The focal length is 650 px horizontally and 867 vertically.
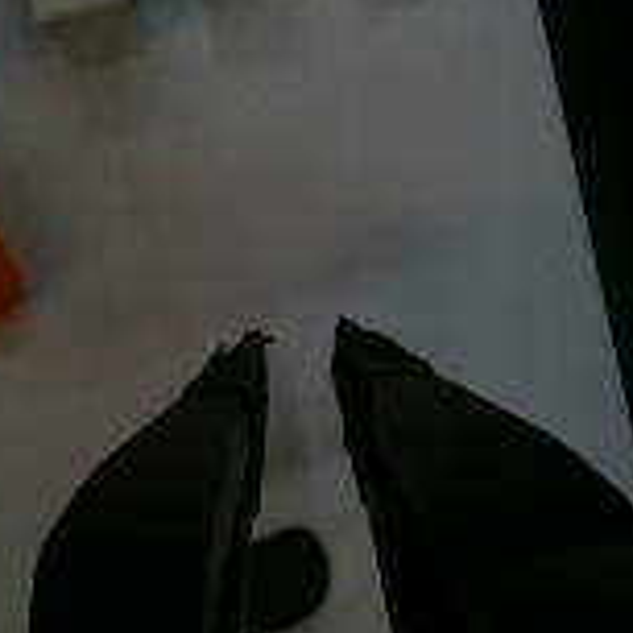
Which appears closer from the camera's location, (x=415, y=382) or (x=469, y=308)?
(x=415, y=382)

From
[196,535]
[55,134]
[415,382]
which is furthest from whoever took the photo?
[55,134]

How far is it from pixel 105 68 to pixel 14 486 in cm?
10.1

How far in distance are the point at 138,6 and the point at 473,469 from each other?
0.156 meters

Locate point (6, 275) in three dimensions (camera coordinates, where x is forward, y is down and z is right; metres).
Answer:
(0.180, -0.009, -0.089)

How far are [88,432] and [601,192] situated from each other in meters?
0.171

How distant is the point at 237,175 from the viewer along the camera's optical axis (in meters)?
0.198

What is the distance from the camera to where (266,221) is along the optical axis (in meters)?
0.200

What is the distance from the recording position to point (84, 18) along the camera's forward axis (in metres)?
0.161

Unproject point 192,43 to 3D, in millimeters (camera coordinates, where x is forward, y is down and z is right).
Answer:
(195, -63, -38)

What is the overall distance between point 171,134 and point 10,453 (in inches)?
3.53

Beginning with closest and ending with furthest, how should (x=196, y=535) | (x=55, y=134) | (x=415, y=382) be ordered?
(x=196, y=535), (x=415, y=382), (x=55, y=134)

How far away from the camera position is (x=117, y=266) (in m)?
0.197

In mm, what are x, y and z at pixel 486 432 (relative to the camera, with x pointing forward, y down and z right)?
(95, 12, 24)

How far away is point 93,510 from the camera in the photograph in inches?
3.10

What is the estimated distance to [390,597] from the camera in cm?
11.5

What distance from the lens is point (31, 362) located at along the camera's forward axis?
19.6 cm

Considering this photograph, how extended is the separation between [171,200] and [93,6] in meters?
0.052

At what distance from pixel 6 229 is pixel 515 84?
16.1cm

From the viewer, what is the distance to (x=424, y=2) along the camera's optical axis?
0.200 m

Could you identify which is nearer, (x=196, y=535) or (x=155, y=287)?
(x=196, y=535)

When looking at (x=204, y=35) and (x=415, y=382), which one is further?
(x=204, y=35)

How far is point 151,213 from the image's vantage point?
7.75 inches
